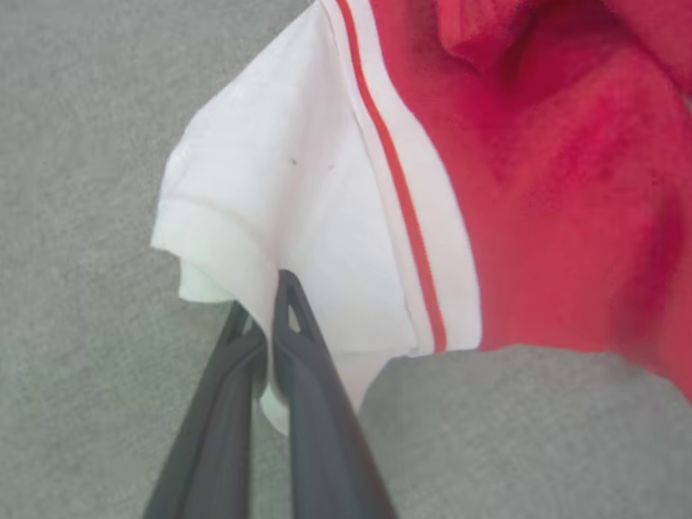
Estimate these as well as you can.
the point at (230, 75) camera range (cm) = 15
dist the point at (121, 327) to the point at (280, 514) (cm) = 9
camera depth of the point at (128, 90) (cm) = 15
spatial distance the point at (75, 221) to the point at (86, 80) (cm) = 6
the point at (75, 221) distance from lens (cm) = 14
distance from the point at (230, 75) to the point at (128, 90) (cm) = 4
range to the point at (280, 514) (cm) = 13
